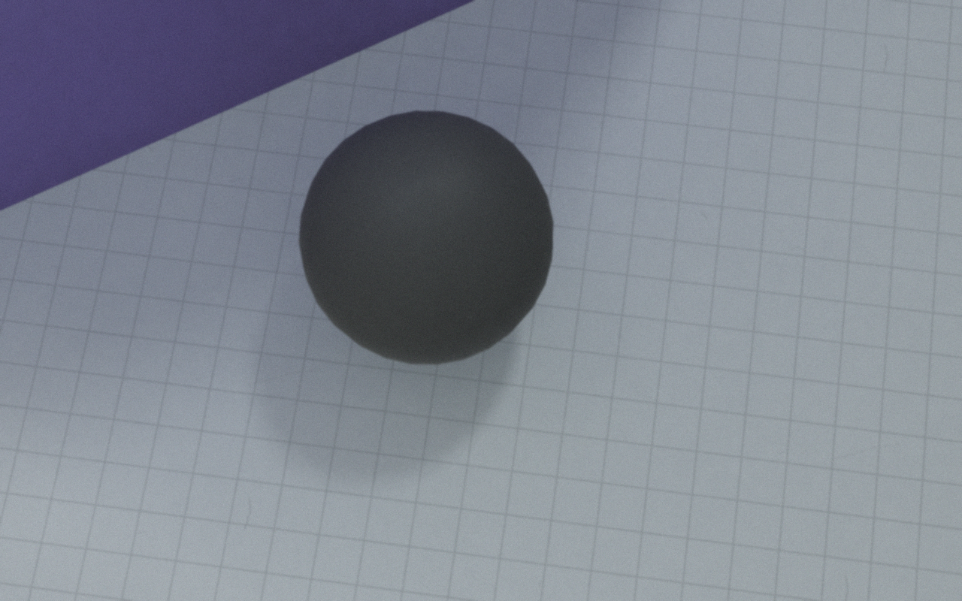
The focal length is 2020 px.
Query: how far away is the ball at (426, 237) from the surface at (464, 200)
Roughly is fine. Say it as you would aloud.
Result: thirteen millimetres
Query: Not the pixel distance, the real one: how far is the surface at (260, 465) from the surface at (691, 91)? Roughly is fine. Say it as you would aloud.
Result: one hundred sixty-four millimetres
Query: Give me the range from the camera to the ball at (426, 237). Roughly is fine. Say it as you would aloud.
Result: four hundred ninety-six millimetres
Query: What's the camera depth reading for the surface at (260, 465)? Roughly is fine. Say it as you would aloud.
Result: five hundred forty-two millimetres
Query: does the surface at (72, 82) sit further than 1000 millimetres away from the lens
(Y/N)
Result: N
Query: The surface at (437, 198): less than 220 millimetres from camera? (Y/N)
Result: N
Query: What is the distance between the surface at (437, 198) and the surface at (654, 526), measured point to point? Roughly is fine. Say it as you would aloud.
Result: one hundred nine millimetres
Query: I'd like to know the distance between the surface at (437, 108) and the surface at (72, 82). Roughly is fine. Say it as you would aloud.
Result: one hundred eight millimetres
